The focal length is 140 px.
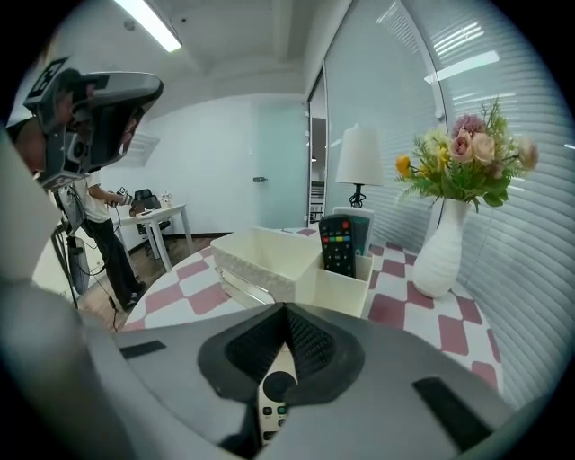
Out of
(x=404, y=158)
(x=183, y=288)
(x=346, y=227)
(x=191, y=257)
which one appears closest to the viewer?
(x=346, y=227)

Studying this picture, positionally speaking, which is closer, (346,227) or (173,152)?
(346,227)

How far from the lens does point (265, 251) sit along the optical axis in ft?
1.013

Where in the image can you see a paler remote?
(278,387)

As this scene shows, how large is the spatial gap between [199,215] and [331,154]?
2367 millimetres

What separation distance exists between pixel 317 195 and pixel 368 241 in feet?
8.023

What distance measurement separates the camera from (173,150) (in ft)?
5.869

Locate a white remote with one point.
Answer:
[271, 407]

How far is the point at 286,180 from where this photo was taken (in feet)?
7.046

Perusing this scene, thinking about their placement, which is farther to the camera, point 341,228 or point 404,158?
point 404,158

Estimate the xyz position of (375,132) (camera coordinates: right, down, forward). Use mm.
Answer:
(259, -304, 300)

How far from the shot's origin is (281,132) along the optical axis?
6.130 feet

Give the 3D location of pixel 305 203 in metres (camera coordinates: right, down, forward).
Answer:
(0.311, -0.561, 2.304)

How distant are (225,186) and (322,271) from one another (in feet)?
7.853

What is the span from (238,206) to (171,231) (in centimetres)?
168.9

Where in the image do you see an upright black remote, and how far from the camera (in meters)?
[339,245], 0.175 meters

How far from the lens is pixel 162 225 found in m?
1.817

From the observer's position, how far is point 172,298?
21.7 cm

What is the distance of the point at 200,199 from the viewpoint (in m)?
2.159

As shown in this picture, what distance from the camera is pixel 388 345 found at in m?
0.042
